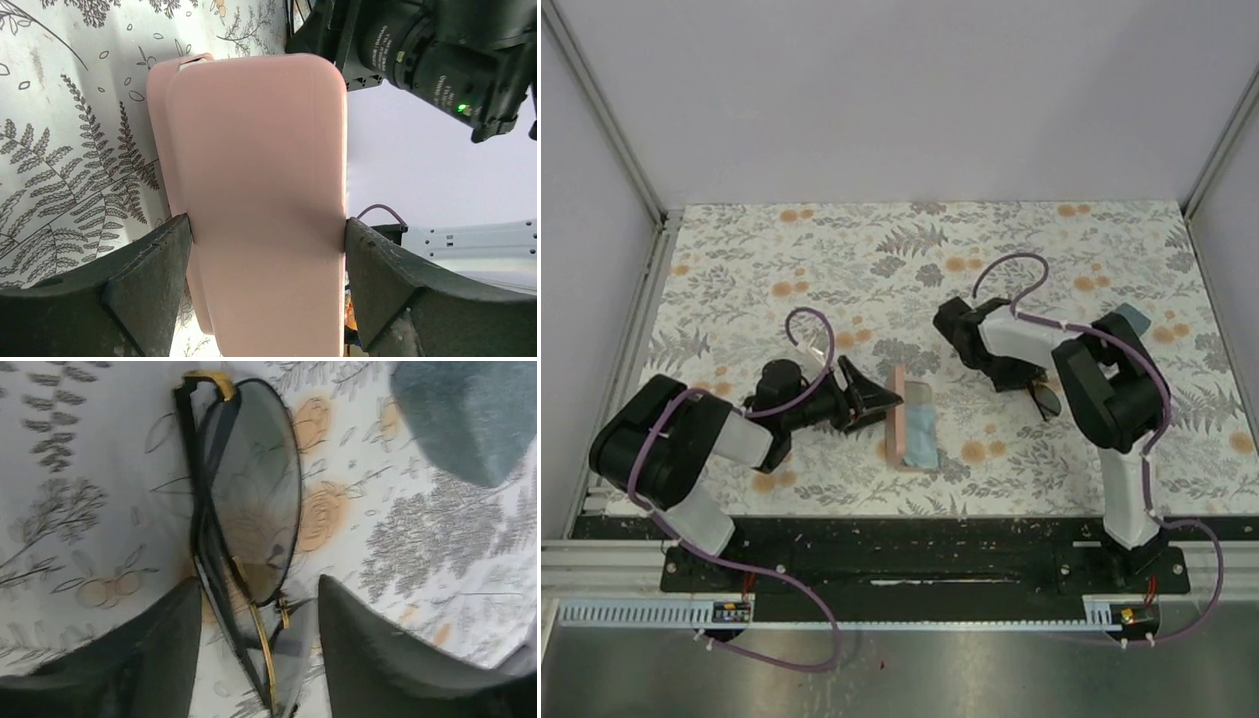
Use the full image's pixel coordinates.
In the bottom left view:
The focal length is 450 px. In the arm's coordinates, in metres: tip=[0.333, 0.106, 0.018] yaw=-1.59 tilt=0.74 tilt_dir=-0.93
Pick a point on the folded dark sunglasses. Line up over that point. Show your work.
Folded dark sunglasses: at (251, 487)
Where the gripper would land: (235, 574)
Offset right in the image ≈ 0.008 m
Offset up in the image ≈ 0.031 m
Image right, in the arm's axes = (cos(yaw), sin(yaw)) = (cos(-1.59), sin(-1.59)) = (-0.019, -1.000)
Image up, in the arm's axes = (-sin(yaw), cos(yaw)) = (1.000, -0.019)
Move = offset right * image right + offset up * image up = 0.008 * (-0.019, -1.000) + 0.031 * (1.000, -0.019) = (0.031, -0.009) m
New position = tip + move = (0.333, 0.106) + (0.031, -0.009) = (0.364, 0.097) m
Distance to move = sqrt(0.031^2 + (-0.009)^2) = 0.032 m
Already lined up (within 0.02 m)? 0.032 >= 0.02, so no
